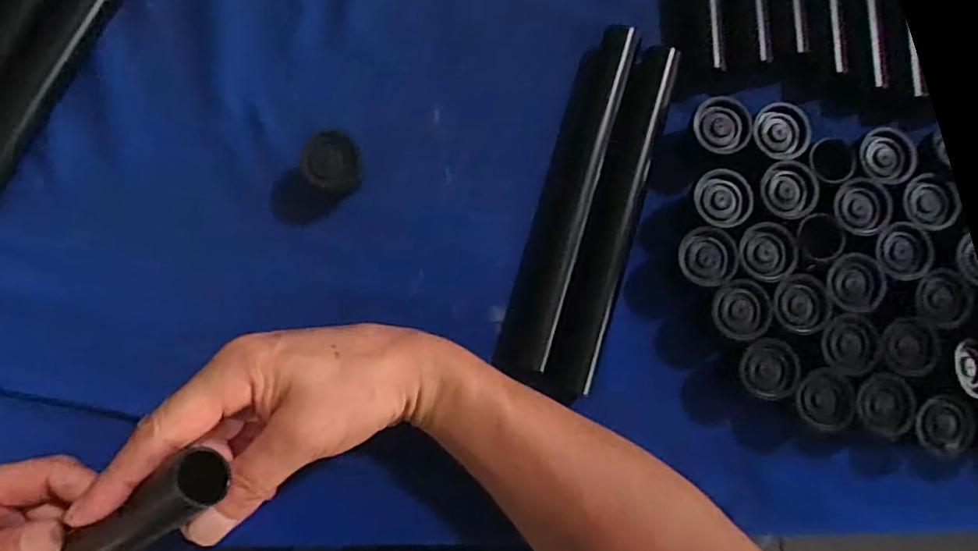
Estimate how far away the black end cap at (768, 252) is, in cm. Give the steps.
Endpoints: (769, 221), (769, 283)
Physical size: about 3.5 cm
Apparent size = 283 - 221 = 62 px
Focal length: about 580 px
Depth = focal length * physical size / apparent size = 580 * 3.5 / 62 = 32.7 cm
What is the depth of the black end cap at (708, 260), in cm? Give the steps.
Endpoints: (677, 256), (738, 257)
Physical size: about 3.6 cm
Apparent size = sqrt((738 - 677)^2 + (257 - 256)^2) = 61 px
Depth = focal length * physical size / apparent size = 580 * 3.6 / 61 = 34.2 cm
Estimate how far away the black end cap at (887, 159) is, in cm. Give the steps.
Endpoints: (857, 156), (917, 156)
Physical size: about 3.7 cm
Apparent size = 917 - 857 = 60 px
Depth = focal length * physical size / apparent size = 580 * 3.7 / 60 = 35.8 cm
